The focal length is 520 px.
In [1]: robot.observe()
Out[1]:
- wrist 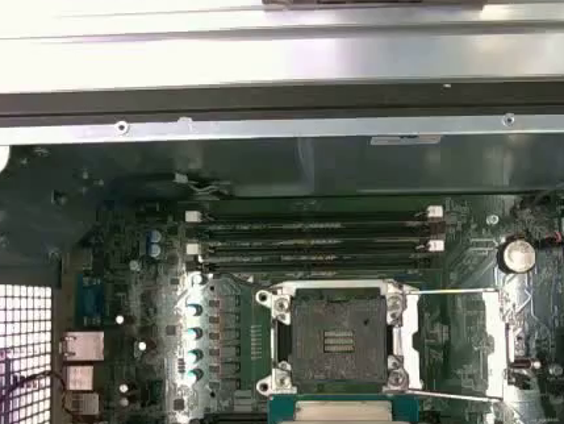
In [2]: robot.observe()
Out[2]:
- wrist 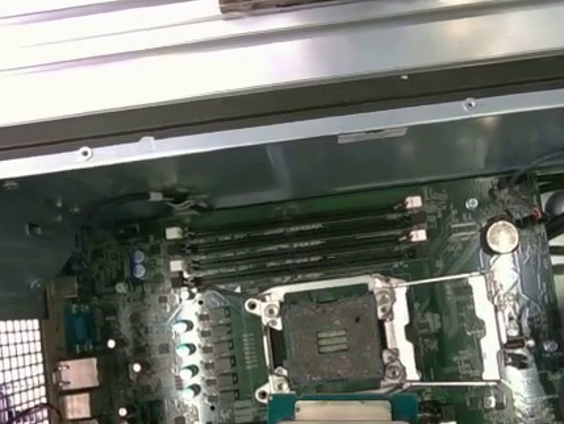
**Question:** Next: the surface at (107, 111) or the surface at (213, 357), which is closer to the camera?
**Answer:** the surface at (107, 111)

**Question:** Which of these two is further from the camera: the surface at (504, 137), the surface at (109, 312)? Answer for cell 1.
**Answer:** the surface at (109, 312)

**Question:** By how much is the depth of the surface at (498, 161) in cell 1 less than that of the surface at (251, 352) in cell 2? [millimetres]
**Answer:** 66 mm

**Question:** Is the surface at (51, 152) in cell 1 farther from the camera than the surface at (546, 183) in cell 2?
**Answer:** no

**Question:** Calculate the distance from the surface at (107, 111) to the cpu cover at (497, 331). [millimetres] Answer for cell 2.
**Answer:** approx. 254 mm

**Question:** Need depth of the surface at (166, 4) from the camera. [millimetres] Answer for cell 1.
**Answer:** approx. 201 mm

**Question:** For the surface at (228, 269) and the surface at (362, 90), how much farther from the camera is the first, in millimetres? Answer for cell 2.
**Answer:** approx. 142 mm

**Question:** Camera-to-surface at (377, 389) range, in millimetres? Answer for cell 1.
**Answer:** approx. 309 mm

